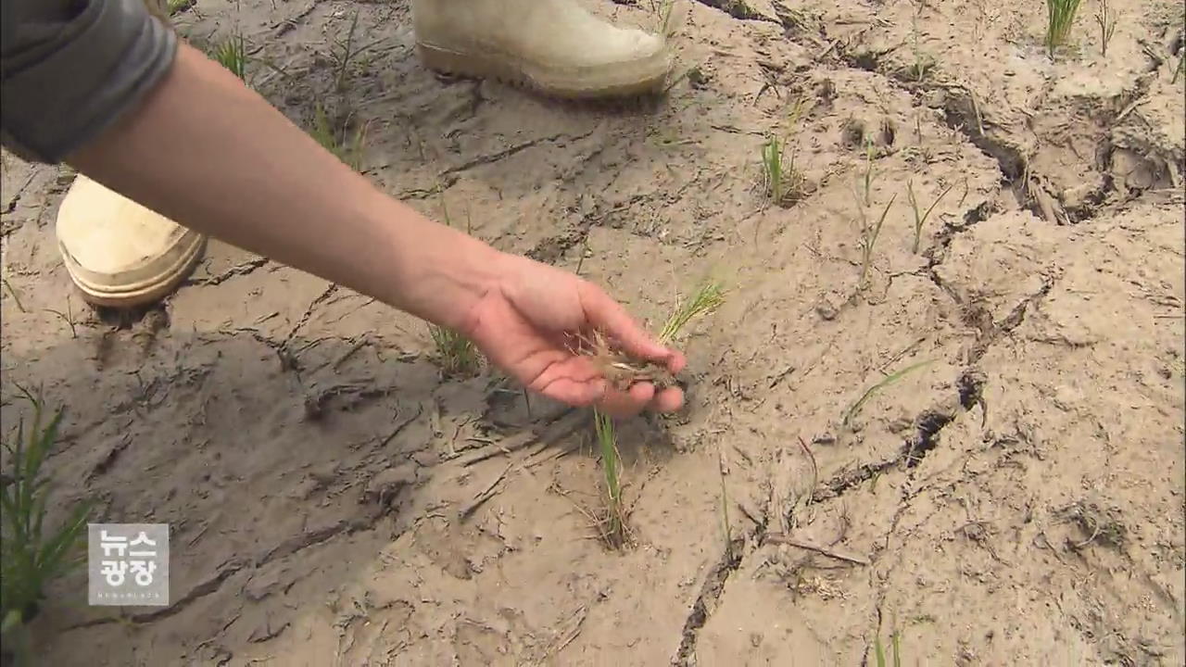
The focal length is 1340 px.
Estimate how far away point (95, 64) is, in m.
0.739
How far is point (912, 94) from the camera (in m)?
1.150
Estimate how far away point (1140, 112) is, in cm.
104.8
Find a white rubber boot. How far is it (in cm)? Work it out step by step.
Location: (121, 247)
Endpoints: (58, 214), (184, 278)
Span in pixels = √((184 - 58)² + (278 - 214)²) = 141 px
True span ≈ 11.2 cm
Depth = focal length × true span / span in pixels = 1340 × 11.2 / 141 = 106.4 cm
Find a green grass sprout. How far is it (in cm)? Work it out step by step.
Location: (880, 387)
Endpoints: (839, 422), (932, 359)
Span in pixels = √((932 - 839)² + (422 - 359)²) = 112 px
True span ≈ 7.8 cm
Depth = focal length × true span / span in pixels = 1340 × 7.8 / 112 = 93.3 cm
